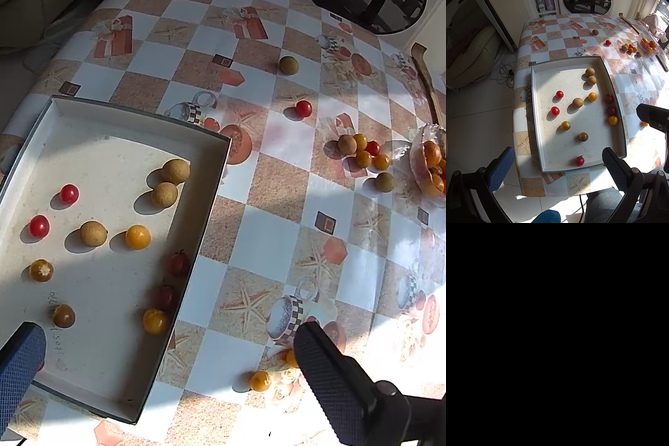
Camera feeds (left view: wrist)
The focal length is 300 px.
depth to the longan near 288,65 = 35.4 centimeters
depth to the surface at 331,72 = 38.9 centimeters
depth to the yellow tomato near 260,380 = 25.4 centimeters
